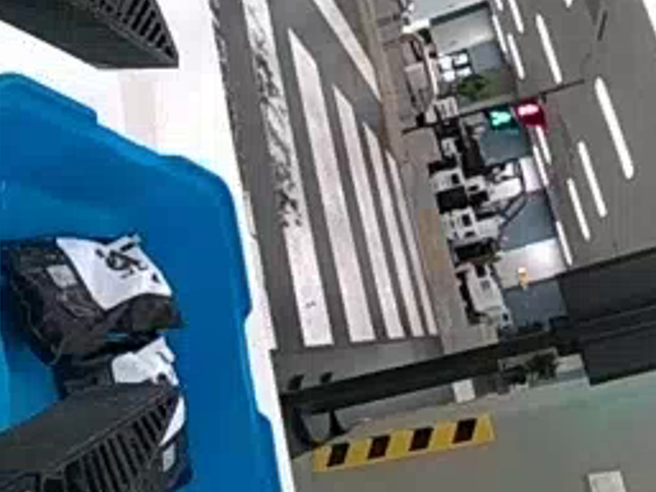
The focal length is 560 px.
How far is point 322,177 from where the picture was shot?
3704 millimetres

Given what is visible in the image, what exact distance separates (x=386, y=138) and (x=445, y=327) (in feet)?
8.036

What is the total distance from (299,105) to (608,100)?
4187 millimetres

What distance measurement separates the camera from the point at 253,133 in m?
2.801

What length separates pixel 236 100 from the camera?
2.706m

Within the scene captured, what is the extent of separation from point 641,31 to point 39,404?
17.936 ft

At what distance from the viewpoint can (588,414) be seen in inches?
83.87

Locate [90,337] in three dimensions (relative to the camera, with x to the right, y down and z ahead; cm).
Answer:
(-13.7, 5.3, 34.0)

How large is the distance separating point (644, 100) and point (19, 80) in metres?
5.793

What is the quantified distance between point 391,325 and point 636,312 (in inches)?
120.05

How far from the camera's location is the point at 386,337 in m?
4.201

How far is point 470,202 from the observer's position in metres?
9.449

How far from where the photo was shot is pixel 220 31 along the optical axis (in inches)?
108.08

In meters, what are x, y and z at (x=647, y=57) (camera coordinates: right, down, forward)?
(2.845, -1.685, 4.600)

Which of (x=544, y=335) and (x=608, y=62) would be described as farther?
(x=608, y=62)

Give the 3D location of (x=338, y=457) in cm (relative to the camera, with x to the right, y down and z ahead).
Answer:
(5.2, 92.3, 246.3)

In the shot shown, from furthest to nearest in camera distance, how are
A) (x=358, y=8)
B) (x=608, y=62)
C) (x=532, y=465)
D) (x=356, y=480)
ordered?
(x=358, y=8), (x=608, y=62), (x=356, y=480), (x=532, y=465)

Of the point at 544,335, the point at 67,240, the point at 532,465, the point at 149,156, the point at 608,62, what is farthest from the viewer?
the point at 608,62

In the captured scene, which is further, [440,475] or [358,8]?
[358,8]

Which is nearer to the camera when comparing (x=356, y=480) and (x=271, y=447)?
(x=271, y=447)

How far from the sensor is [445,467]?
229.3 cm

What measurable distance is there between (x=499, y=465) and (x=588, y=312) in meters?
0.969

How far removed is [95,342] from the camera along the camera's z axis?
0.350 metres
